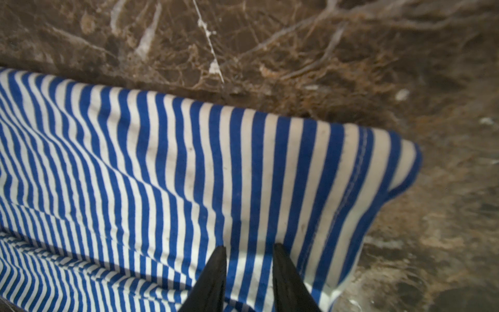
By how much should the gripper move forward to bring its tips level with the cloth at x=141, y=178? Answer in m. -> Measured along the approach axis, the fingertips are short of the cloth at x=141, y=178 by 0.019 m.
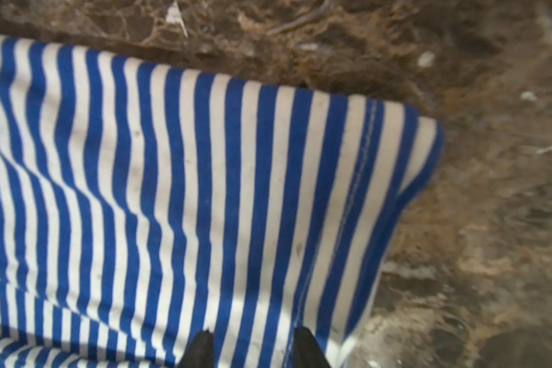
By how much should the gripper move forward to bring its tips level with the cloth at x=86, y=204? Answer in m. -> Measured along the approach axis, the fingertips are short of the cloth at x=86, y=204 by 0.031 m.
